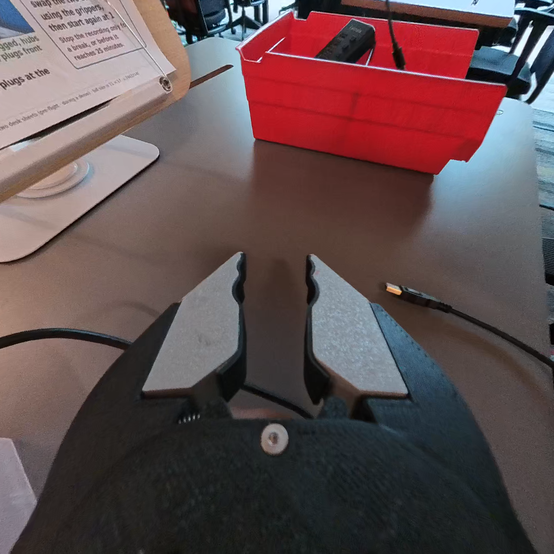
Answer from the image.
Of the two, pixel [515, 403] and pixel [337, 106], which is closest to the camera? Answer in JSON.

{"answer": "pixel [515, 403]"}

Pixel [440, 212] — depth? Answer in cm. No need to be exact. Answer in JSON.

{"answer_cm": 28}

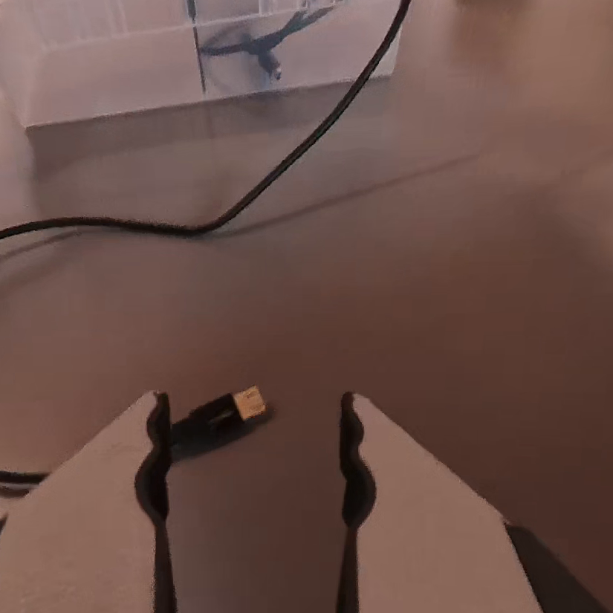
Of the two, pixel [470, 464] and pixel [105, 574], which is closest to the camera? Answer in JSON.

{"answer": "pixel [105, 574]"}

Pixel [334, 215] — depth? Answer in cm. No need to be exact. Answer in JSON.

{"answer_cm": 38}

